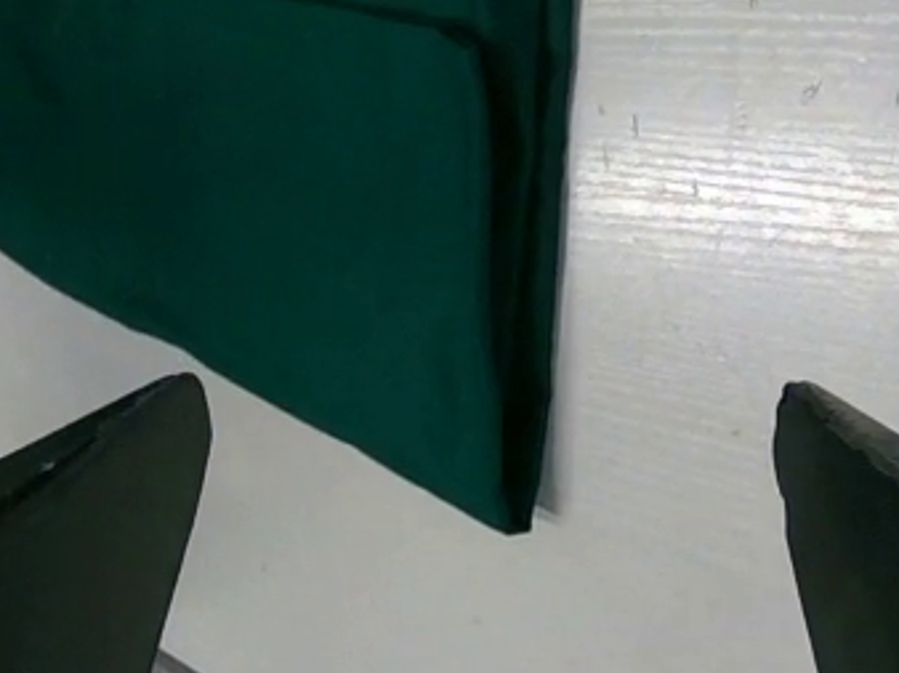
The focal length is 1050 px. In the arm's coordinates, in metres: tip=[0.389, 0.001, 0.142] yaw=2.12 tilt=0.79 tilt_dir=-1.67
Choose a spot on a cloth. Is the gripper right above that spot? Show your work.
Cloth: at (227, 54)
Going straight down, the gripper lands at: (865, 164)
Gap right in the picture ≈ -0.226 m
Gap up in the picture ≈ -0.005 m, ignoring height (the point only appears above the landing spot because of the viewpoint)
Picture right, in the arm's axes = (cos(yaw), sin(yaw)) = (cos(2.12), sin(2.12)) = (-0.522, 0.853)
Picture up, in the arm's axes = (-sin(yaw), cos(yaw)) = (-0.853, -0.522)
Move = gap right * picture right + gap up * picture up = -0.226 * (-0.522, 0.853) + (-0.005) * (-0.853, -0.522) = (0.122, -0.190) m
New position = tip + move = (0.389, 0.001) + (0.122, -0.190) = (0.511, -0.189) m
Length of the move = sqrt(0.122^2 + (-0.190)^2) = 0.226 m
Lined up (within 0.02 m)? 0.226 >= 0.02, so no
